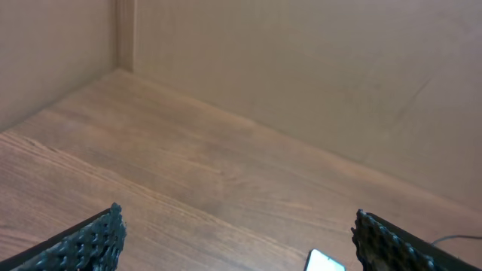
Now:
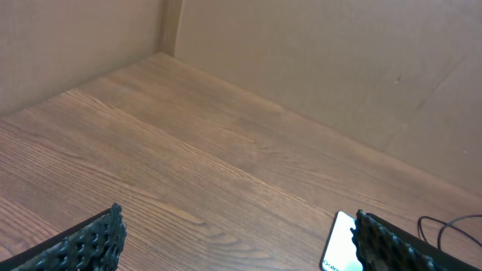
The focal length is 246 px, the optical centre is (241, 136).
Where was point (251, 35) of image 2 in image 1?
[214, 47]
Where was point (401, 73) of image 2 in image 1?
[378, 84]
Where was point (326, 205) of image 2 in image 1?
[299, 242]
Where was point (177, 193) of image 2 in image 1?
[126, 256]
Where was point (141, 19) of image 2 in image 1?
[89, 37]
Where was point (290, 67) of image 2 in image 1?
[259, 80]
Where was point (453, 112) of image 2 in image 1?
[432, 122]
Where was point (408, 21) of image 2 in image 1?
[382, 29]
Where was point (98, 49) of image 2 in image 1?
[35, 79]
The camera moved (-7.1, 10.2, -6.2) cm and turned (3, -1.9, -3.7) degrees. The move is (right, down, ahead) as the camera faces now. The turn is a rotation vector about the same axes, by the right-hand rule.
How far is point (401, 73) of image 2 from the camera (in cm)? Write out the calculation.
Match in image 1: (378, 84)
Lens distortion: small
With the camera's turn undone = (378, 84) rotated by (-3, 1.9, 3.7) degrees = (390, 106)
Parallax in y = 106 - 73 = 33 px
Pixels from centre = 106 - 136 = -30 px
Depth = (focal length * move down - pixels from centre * move ahead) / parallax = (246 * 10.2 - (-30) * (-6.2)) / 33 = (2509.2 - 186) / 33 = 2323.2 / 33 = 70.4 cm
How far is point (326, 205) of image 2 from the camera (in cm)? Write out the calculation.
Match in image 1: (299, 242)
Lens distortion: small
With the camera's turn undone = (299, 242) rotated by (-3, 1.9, 3.7) degrees = (302, 263)
Parallax in y = 263 - 205 = 58 px
Pixels from centre = 263 - 136 = 127 px
Depth = (focal length * move down - pixels from centre * move ahead) / parallax = (246 * 10.2 - 127 * (-6.2)) / 58 = (2509.2 - (-787.4)) / 58 = 3296.6 / 58 = 56.8 cm
